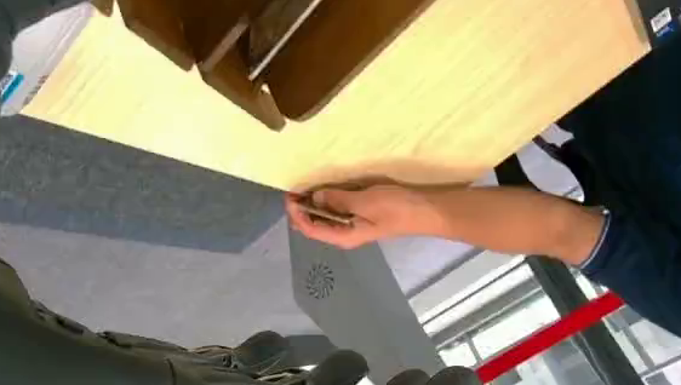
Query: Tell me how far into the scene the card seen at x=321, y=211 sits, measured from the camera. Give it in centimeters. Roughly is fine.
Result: ~49 cm
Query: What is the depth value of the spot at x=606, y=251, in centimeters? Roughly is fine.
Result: ~60 cm
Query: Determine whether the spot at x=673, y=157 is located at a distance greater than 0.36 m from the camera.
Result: yes
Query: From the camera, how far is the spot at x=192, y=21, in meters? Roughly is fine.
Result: ~0.16 m
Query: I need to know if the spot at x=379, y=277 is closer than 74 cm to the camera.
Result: no
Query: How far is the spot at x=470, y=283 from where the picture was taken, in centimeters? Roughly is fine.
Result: ~351 cm
